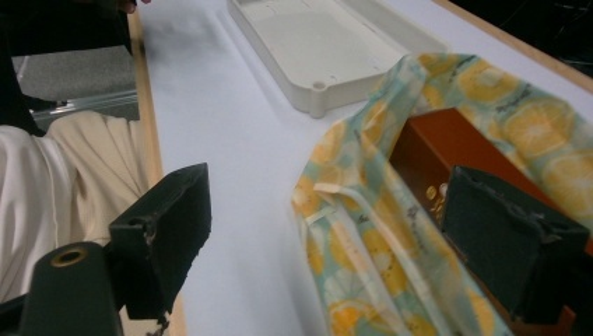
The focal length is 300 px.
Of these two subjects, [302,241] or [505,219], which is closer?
[505,219]

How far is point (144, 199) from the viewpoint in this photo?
7.3cm

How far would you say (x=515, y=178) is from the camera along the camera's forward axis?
205mm

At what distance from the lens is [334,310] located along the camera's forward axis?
0.629 ft

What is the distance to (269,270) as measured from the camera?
22.1 cm

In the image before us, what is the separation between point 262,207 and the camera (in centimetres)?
25.6

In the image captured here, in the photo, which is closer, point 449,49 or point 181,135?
point 181,135

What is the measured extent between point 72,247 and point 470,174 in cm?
10.1

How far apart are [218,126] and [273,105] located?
6.6cm

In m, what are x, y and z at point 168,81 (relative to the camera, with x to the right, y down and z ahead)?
(-0.156, -0.107, 0.373)

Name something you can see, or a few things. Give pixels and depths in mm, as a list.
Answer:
- cloth [364,231]: 219 mm
- box [448,150]: 222 mm

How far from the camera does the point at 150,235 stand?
0.064 m

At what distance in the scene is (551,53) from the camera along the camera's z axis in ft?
5.113

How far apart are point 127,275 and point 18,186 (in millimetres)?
265

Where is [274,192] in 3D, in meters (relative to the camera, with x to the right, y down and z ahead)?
(-0.018, 0.021, 0.266)

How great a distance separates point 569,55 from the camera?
1572 millimetres

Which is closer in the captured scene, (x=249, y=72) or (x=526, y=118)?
(x=526, y=118)

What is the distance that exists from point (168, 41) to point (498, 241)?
47.4 cm
